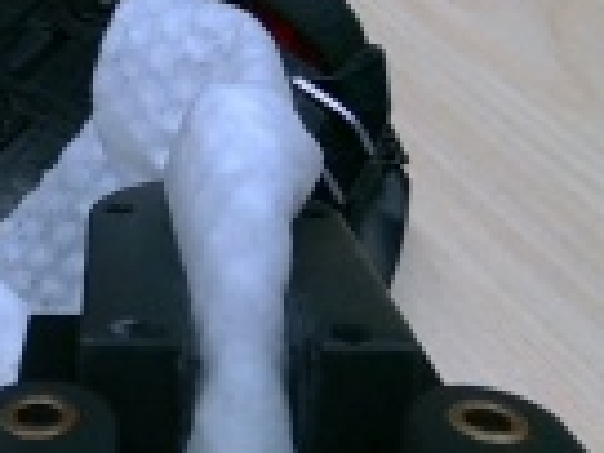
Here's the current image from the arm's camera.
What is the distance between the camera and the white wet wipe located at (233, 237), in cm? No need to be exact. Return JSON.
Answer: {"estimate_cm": 8}
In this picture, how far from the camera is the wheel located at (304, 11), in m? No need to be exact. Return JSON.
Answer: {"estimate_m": 0.13}
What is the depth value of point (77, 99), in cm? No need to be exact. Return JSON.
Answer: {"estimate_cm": 13}
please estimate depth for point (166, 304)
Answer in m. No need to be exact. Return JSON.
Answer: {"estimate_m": 0.08}
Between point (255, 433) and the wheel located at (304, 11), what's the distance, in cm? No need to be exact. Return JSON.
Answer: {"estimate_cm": 7}
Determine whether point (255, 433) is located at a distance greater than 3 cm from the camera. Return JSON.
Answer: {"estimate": true}
